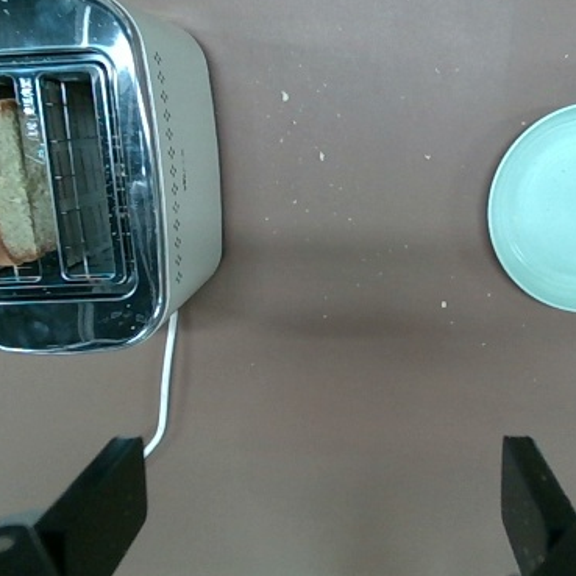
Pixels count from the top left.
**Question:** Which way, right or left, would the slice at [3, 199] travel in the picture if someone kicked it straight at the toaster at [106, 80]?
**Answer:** right

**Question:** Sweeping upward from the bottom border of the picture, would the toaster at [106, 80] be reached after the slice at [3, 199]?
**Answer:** yes

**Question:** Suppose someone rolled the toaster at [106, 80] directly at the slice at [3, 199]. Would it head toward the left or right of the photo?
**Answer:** left

